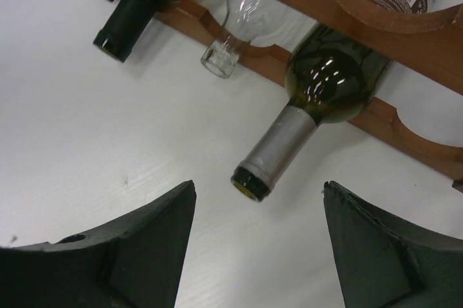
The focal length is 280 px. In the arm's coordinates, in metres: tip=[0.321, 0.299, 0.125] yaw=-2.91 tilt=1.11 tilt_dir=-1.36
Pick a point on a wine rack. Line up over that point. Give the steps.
Wine rack: pixel (445, 43)
Spot straight below the gripper: (257, 191)
Offset right in the image ≈ 0.092 m
Offset up in the image ≈ 0.070 m
Image right, in the arm's axes = (cos(yaw), sin(yaw)) = (cos(-2.91), sin(-2.91)) = (-0.973, -0.230)
Image up, in the arm's axes = (-sin(yaw), cos(yaw)) = (0.230, -0.973)
Move = offset right × image right + offset up × image up = 0.092 × (-0.973, -0.230) + 0.070 × (0.230, -0.973) = (-0.073, -0.089) m
Target = tip + move = (0.321, 0.299) + (-0.073, -0.089) = (0.248, 0.210) m
Length of the move = √((-0.073)² + (-0.089)²) = 0.115 m
Lined up before moving (within 0.02 m)? 0.115 ≥ 0.02, so no
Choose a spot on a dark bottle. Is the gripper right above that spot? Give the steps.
Dark bottle: pixel (116, 38)
Spot straight below the gripper: (257, 191)
Offset right in the image ≈ -0.127 m
Offset up in the image ≈ 0.139 m
Image right, in the arm's axes = (cos(yaw), sin(yaw)) = (cos(-2.91), sin(-2.91)) = (-0.973, -0.230)
Image up, in the arm's axes = (-sin(yaw), cos(yaw)) = (0.230, -0.973)
Move = offset right × image right + offset up × image up = -0.127 × (-0.973, -0.230) + 0.139 × (0.230, -0.973) = (0.156, -0.106) m
Target = tip + move = (0.321, 0.299) + (0.156, -0.106) = (0.477, 0.193) m
Length of the move = √(0.156² + (-0.106)²) = 0.189 m
Lined up (within 0.02 m)? 0.189 ≥ 0.02, so no
